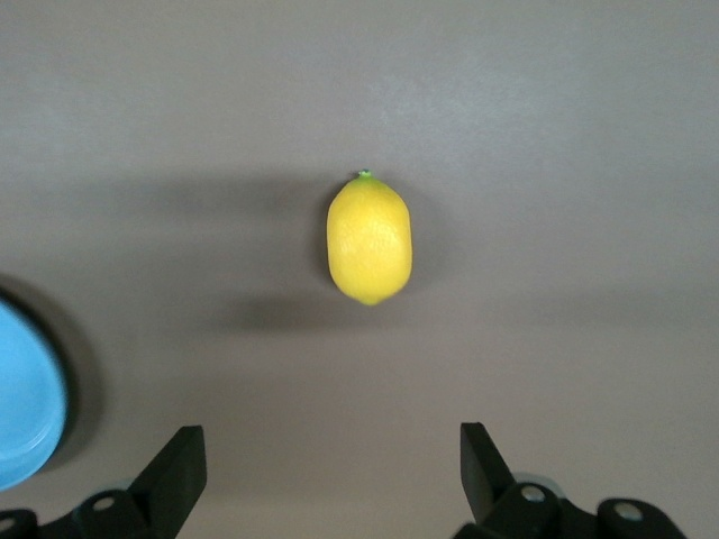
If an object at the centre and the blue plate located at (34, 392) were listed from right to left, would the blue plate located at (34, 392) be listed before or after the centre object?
After
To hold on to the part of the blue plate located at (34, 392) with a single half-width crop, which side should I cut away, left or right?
Right
